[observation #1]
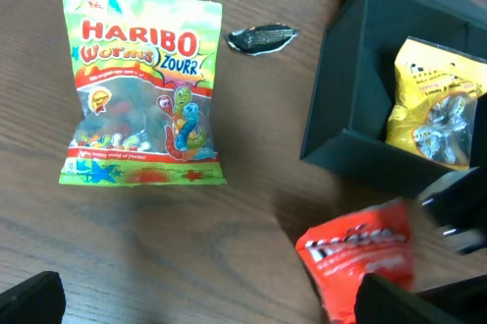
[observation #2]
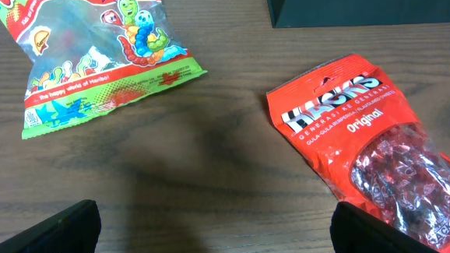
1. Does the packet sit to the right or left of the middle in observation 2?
right
